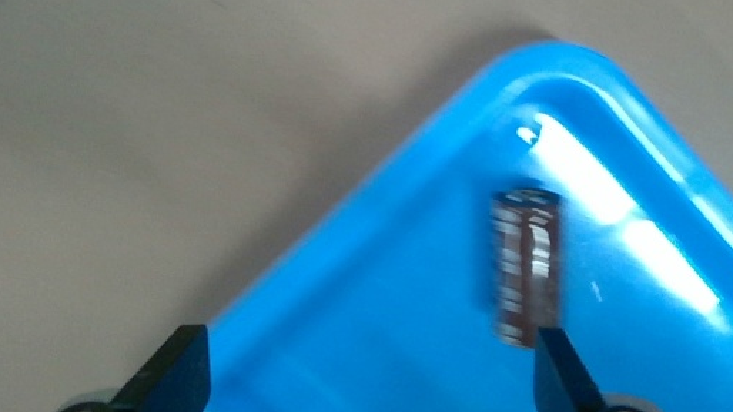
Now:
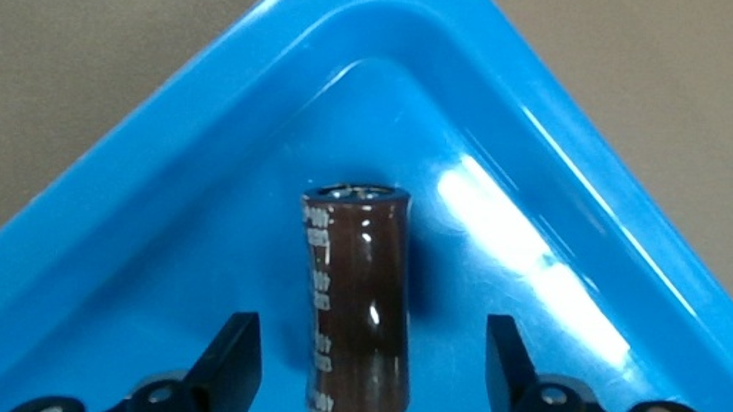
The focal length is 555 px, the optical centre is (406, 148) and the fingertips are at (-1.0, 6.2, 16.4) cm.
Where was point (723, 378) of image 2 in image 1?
out of view
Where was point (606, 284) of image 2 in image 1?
[698, 255]
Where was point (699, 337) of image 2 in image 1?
out of view
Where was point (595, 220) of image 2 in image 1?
[690, 212]
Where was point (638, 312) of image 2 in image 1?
[723, 276]
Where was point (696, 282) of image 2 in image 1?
out of view
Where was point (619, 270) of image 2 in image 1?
[708, 245]
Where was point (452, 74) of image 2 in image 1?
[590, 115]
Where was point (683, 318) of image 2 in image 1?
out of view
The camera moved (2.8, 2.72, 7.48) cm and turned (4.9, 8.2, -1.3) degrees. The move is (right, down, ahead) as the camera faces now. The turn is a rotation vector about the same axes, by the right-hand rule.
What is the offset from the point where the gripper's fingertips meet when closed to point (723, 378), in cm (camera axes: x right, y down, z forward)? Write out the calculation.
Match in image 1: out of view, so can't triangulate
Estimated depth ≈ 15.8 cm
Right of the camera = (x − centre x) × depth ÷ focal length = (723 − 406) × 15.8 ÷ 555 = 9.0 cm
Down from the camera = (y − centre y) × depth ÷ focal length = (378 − 148) × 15.8 ÷ 555 = 6.5 cm
From the fingertips = (right, down, depth) − fingertips = (9.0, 6.5, 15.8) − (-1.0, 6.2, 16.4) = (10.0, 0.3, -0.6) cm
Between the fingers? no
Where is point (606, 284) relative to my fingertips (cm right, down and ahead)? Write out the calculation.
Match in image 1: (698, 255)
Lens distortion: small, but there's too little parallax to triangulate reliably
Estimated depth ≈ 17.0 cm
Right of the camera = (x − centre x) × depth ÷ focal length = (606 − 406) × 17.0 ÷ 555 = 6.1 cm
Down from the camera = (y − centre y) × depth ÷ focal length = (284 − 148) × 17.0 ÷ 555 = 4.2 cm
From the fingertips = (right, down, depth) − fingertips = (6.1, 4.2, 17.0) − (-1.0, 6.2, 16.4) = (7.1, -2.0, 0.6) cm
Between the fingers? no
